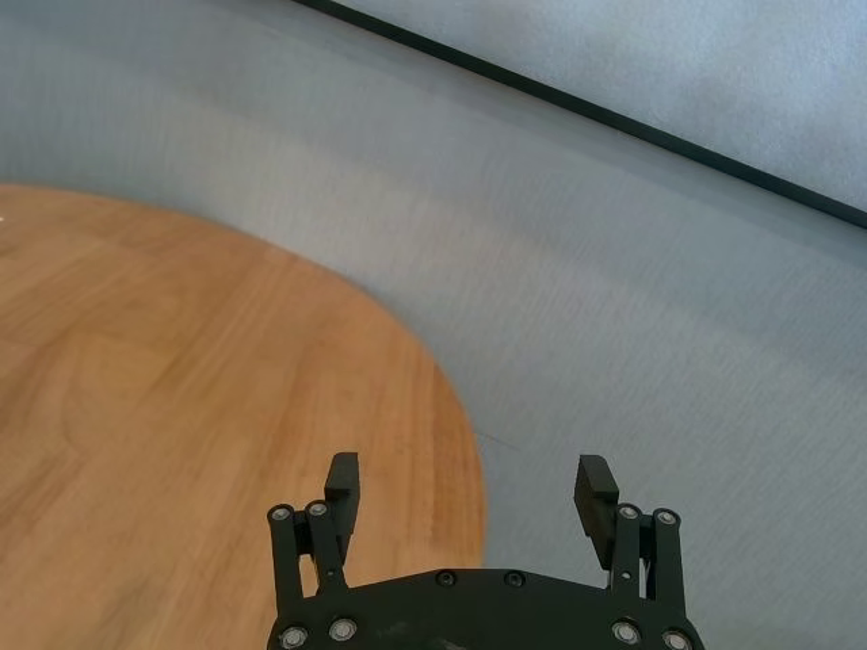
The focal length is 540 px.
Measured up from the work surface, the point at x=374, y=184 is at 10.6 cm.
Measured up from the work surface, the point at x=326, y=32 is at 22.3 cm.
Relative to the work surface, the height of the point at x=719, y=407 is 3.2 cm.
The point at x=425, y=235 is 7.8 cm above the work surface.
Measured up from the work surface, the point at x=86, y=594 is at 0.0 cm.
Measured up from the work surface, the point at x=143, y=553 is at 0.0 cm.
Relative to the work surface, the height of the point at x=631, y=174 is 20.5 cm.
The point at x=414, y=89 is 20.4 cm above the work surface.
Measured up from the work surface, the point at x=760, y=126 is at 27.5 cm.
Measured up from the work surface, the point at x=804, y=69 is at 32.0 cm.
